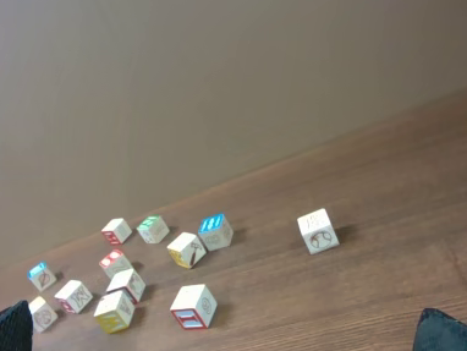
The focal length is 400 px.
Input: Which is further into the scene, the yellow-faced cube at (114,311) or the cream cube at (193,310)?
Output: yellow-faced cube
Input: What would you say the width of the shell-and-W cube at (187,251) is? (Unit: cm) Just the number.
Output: 3.8
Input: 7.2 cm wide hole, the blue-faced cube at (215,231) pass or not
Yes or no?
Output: yes
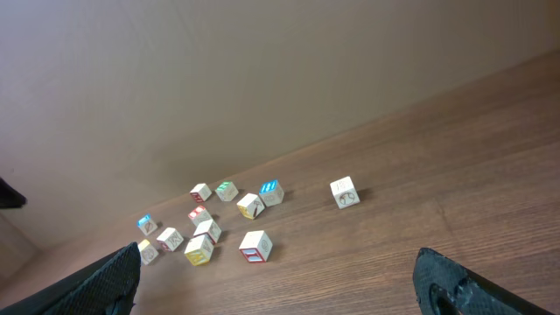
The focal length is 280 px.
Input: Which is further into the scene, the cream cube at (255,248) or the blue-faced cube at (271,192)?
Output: blue-faced cube
